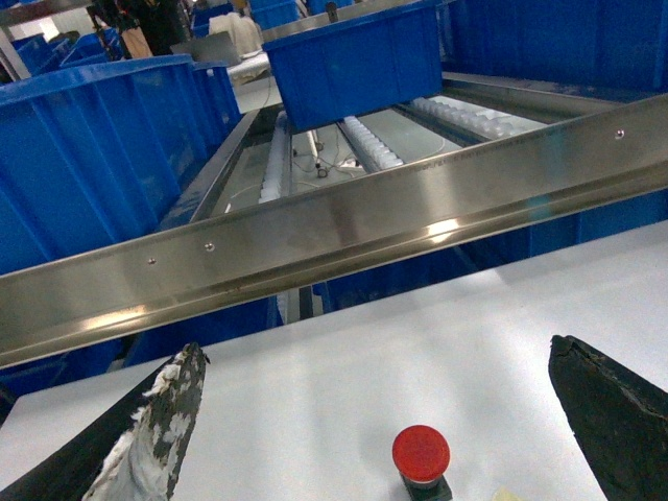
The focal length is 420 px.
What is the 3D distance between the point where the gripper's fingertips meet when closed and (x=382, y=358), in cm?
35.6

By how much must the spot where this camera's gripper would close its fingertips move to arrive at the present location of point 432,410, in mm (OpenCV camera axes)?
(73, 117, 285)

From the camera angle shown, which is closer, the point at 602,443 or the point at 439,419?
the point at 602,443

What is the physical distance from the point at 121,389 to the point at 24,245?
0.201 metres

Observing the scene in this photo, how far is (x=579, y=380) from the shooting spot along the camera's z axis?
0.090m

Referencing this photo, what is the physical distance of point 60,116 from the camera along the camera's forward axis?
1.116ft

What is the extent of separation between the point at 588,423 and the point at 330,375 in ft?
1.211

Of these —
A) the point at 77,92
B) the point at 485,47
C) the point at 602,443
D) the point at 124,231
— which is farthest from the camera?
the point at 485,47

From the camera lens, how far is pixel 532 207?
1.440 ft

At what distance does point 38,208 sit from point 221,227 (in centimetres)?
15.6

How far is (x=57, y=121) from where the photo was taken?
1.118 feet

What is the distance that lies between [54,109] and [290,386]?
0.325m

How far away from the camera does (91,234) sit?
38.8 cm

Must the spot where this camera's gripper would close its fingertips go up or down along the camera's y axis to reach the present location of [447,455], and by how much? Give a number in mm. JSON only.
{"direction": "down", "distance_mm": 107}

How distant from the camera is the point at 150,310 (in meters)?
0.429

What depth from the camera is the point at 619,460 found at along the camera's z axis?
3.16 inches

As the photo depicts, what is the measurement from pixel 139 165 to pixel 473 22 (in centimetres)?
71.2

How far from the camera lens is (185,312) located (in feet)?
1.435

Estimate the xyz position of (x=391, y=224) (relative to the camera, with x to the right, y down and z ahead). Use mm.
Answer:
(49, -34, 425)

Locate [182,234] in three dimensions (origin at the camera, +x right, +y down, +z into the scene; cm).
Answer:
(-15.0, -2.3, 39.3)

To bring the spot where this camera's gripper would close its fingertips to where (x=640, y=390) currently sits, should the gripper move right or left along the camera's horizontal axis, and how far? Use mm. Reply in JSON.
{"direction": "right", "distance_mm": 46}

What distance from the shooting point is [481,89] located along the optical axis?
2.356 ft

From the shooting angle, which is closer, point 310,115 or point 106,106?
point 106,106

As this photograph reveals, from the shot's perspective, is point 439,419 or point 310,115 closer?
point 439,419

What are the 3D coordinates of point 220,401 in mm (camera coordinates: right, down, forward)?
(-129, 151, 444)

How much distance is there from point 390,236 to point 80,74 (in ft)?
0.990

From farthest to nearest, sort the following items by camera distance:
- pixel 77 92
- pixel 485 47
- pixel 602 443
pixel 485 47 > pixel 77 92 > pixel 602 443
